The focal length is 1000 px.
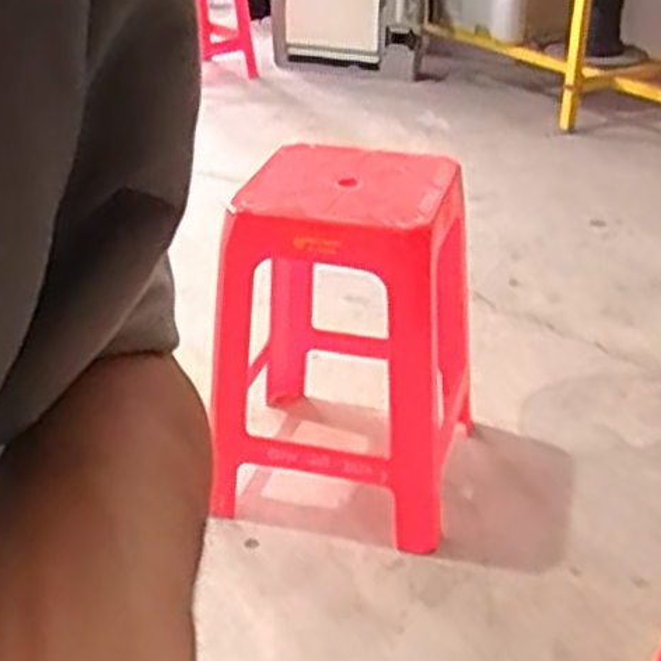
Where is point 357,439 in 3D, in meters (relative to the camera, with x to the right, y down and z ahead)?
(0.042, 0.167, 1.538)

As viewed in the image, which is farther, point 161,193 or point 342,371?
point 342,371

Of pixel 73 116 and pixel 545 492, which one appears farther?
pixel 545 492

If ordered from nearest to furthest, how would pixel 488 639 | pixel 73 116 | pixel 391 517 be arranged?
pixel 73 116 < pixel 488 639 < pixel 391 517

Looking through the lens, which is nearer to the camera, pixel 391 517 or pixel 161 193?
pixel 161 193

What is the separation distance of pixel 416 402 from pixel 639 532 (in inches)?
14.72

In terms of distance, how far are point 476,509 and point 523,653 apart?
25.2cm

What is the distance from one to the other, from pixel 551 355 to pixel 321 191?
69.5cm

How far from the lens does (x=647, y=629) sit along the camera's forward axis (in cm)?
118.3

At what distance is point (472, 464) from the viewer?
1470 millimetres

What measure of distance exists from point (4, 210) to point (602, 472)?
1.330m

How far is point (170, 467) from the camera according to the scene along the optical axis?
302 millimetres

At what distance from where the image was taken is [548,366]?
69.50 inches

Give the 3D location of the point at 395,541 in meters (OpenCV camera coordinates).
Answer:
(0.088, 0.285, 1.347)

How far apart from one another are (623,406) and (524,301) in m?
0.443

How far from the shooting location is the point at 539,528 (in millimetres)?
1348

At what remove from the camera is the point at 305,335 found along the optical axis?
5.192 feet

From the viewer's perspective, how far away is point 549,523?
4.434 ft

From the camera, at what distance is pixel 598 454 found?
1.496 meters

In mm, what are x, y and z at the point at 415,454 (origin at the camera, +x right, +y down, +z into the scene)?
(108, 157, 1267)

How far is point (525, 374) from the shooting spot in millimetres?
1718

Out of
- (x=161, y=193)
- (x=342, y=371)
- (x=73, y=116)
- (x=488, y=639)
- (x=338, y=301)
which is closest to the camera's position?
(x=73, y=116)

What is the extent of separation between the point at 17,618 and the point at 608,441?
140.0cm
